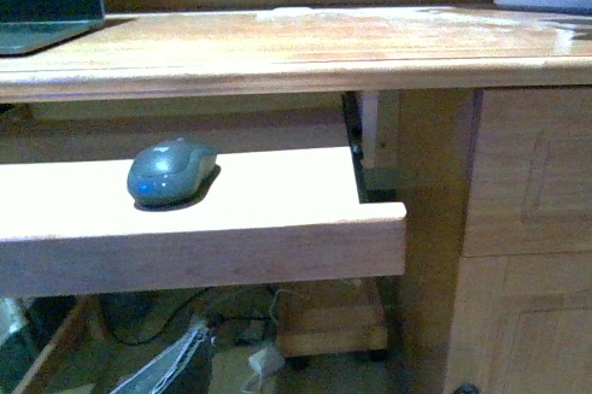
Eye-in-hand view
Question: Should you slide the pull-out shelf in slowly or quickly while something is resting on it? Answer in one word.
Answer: Slowly

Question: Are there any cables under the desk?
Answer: Yes, there are.

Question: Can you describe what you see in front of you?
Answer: I see a wooden desk with a pull-out shelf, and a dark computer mouse is resting on the shelf. To the right are wooden panels that look like a drawer and a cupboard. Underneath the desk it is darker, with some cables and a low wooden stand on the floor.

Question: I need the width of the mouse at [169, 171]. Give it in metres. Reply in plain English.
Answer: That'd be about 0.060 metres.

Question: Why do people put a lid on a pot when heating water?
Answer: A lid keeps the heat in, so the water boils sooner.

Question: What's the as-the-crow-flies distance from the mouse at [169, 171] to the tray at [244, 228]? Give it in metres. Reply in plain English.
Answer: Just about 0.089 metres.

